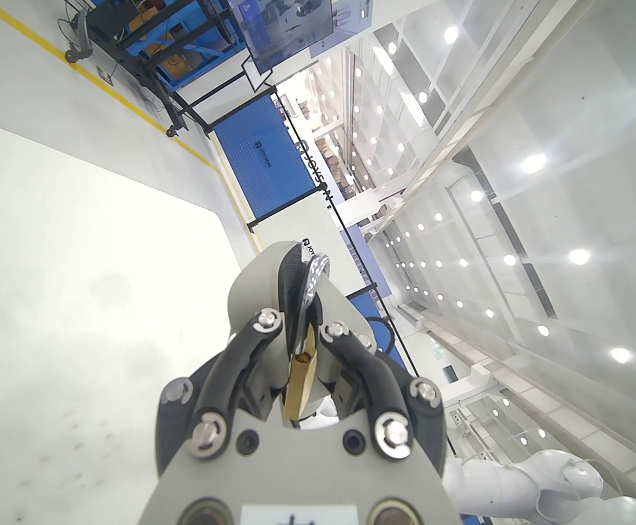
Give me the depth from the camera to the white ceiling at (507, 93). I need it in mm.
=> 3614 millimetres
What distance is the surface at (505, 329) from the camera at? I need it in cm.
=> 589.0 centimetres
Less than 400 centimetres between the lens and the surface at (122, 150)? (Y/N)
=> Y
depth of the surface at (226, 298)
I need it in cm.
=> 58.8 centimetres
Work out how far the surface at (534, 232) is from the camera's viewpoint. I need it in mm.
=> 4216 millimetres
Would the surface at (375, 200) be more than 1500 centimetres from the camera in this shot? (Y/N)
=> N
